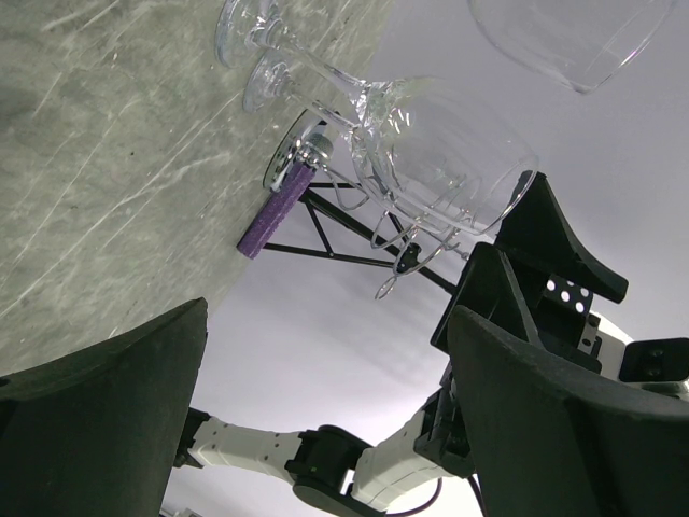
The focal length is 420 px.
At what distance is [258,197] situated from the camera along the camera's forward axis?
2.098 ft

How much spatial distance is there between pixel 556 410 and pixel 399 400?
1.065 meters

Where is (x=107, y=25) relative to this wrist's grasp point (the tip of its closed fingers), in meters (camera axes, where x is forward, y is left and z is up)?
(0.013, 0.086, 0.110)

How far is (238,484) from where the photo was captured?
0.986 metres

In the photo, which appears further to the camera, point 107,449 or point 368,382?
point 368,382

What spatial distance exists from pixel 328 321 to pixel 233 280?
0.266 m

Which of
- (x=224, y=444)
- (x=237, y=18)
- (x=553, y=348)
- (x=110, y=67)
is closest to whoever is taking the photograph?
(x=110, y=67)

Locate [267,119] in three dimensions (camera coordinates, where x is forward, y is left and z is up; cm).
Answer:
(43.0, 7.7, 14.5)

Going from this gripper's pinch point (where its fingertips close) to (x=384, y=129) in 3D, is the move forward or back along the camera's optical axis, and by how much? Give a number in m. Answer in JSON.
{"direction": "forward", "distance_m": 0.097}

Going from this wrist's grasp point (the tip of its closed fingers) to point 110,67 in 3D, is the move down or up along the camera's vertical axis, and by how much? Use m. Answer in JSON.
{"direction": "up", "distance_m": 0.101}

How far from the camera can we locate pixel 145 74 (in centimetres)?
20.3

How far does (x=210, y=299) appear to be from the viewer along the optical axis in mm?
814

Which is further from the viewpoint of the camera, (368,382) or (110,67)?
(368,382)

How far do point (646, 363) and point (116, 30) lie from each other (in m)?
0.360

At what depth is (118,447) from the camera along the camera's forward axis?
9.2 cm

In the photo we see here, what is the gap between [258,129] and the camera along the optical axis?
427mm

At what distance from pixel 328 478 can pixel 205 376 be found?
1.795 ft

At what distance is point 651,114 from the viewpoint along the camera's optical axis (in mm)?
586

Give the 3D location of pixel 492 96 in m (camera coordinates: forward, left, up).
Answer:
(0.718, -0.256, 0.282)

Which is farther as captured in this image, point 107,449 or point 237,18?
point 237,18

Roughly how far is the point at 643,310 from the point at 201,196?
3.569 feet

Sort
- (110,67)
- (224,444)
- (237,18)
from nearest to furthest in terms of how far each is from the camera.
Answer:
(110,67), (237,18), (224,444)

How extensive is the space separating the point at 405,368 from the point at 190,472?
1.870 feet

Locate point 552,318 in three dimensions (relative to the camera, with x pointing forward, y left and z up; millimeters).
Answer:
(316, -158, -43)

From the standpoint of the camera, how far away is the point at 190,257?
490 millimetres

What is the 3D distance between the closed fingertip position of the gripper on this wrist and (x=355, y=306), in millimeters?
940

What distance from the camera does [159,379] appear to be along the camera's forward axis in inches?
4.38
